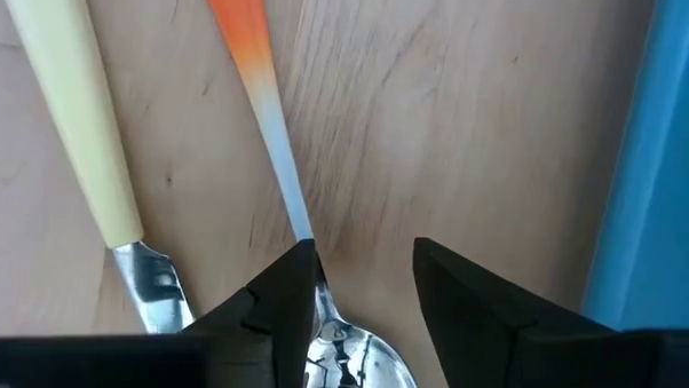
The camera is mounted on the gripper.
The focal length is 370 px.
Operator: To keep the cream handle at (71, 112) in the shot while discarding one half, right or left, which half goes?
Options: left | right
Robot: right
Operator: Should a hand pushing the cream handle at (71, 112) toward the gripper rest on its right side, camera's view?
Options: no | yes
Robot: no
